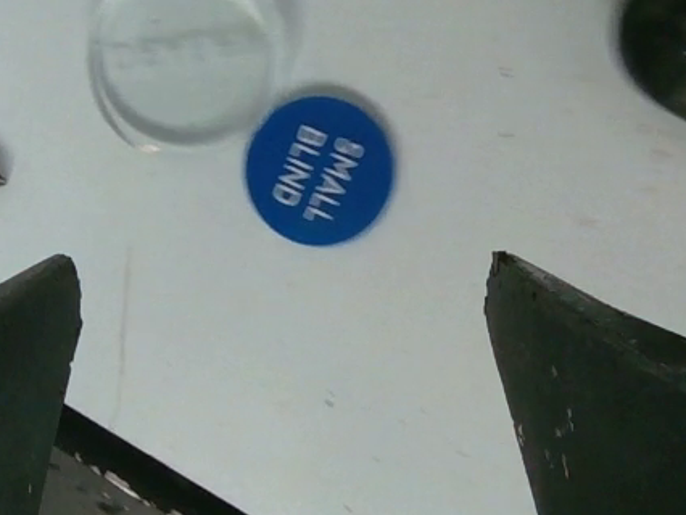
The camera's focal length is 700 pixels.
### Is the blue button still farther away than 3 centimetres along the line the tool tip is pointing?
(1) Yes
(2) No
(1)

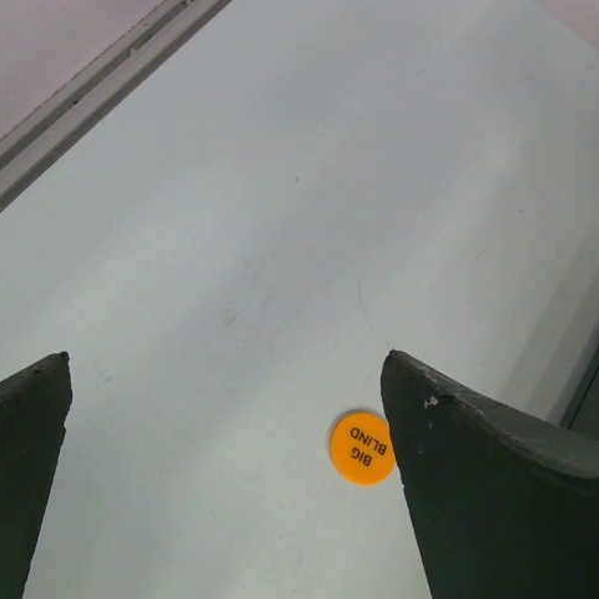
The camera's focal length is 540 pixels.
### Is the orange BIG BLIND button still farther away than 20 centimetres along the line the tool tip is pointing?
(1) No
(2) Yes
(1)

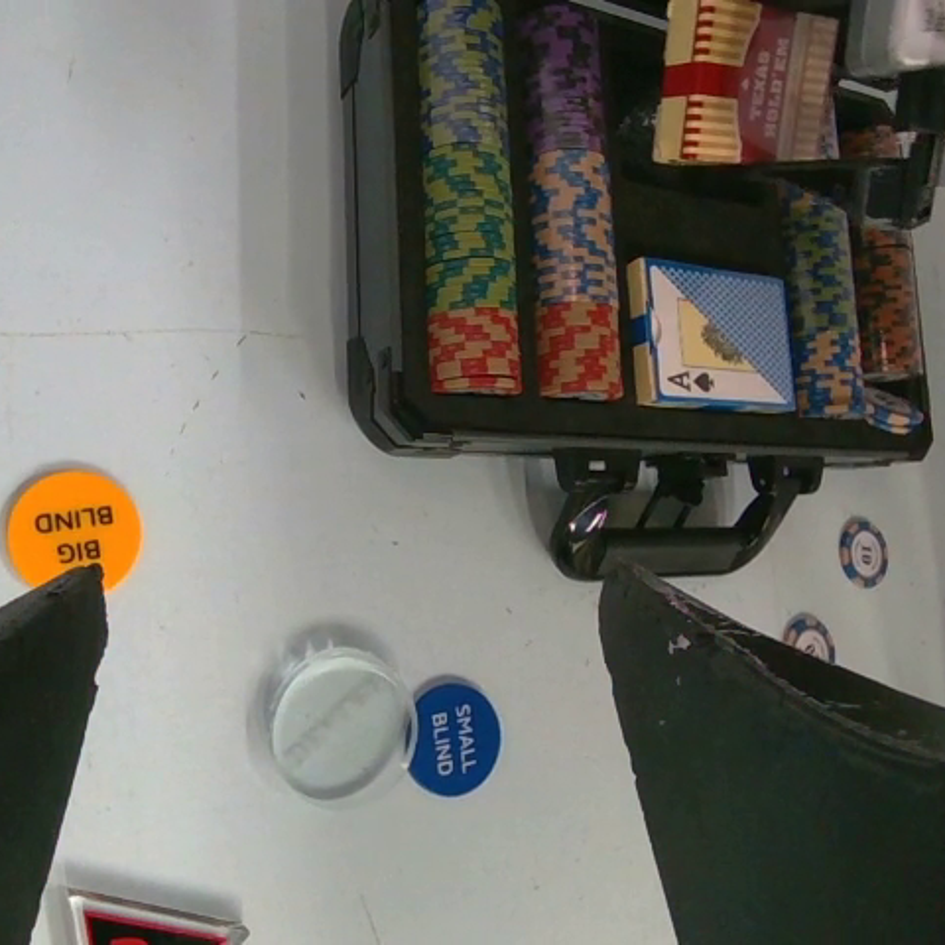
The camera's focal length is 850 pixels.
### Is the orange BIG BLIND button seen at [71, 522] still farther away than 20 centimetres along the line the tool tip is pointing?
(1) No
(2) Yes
(1)

